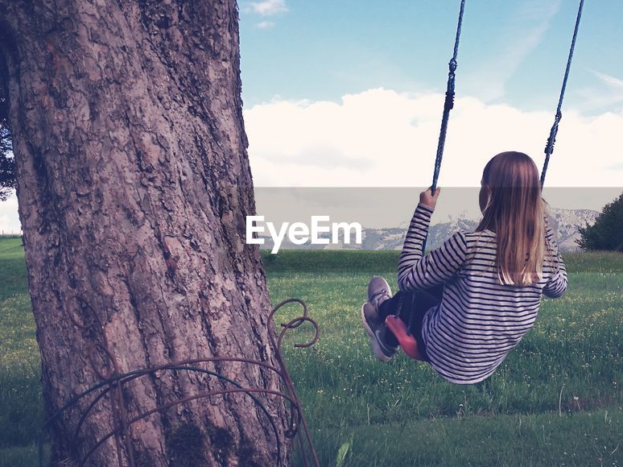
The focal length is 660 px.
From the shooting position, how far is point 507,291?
13.3 ft

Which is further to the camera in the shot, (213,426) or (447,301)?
(447,301)

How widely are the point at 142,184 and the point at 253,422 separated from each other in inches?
56.5

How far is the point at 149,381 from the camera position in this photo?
139 inches

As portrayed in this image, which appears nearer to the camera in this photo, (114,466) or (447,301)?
(114,466)

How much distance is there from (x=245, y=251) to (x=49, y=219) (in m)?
1.06

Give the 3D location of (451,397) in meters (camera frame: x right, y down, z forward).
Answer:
(1.72, 2.01, 7.95)

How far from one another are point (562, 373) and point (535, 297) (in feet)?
17.0

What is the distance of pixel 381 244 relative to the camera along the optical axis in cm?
3847

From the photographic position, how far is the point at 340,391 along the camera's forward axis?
26.9 ft

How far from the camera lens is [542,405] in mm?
7694

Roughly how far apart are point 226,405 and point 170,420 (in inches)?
11.7

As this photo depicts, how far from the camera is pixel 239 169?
397cm

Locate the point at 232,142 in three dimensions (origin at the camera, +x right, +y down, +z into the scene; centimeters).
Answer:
(-46, -54, 396)

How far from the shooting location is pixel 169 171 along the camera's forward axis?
3.67 meters

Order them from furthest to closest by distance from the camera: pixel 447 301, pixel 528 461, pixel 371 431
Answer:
pixel 371 431 → pixel 528 461 → pixel 447 301

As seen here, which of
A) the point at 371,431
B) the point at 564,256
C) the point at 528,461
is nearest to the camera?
the point at 528,461

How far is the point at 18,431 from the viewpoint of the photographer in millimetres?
8214

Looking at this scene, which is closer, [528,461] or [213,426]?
[213,426]

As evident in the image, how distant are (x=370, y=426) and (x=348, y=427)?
357 mm

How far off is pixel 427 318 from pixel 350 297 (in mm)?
14277

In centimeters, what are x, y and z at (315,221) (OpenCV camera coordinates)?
(4, -10, 564)

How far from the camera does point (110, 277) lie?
3.55 m
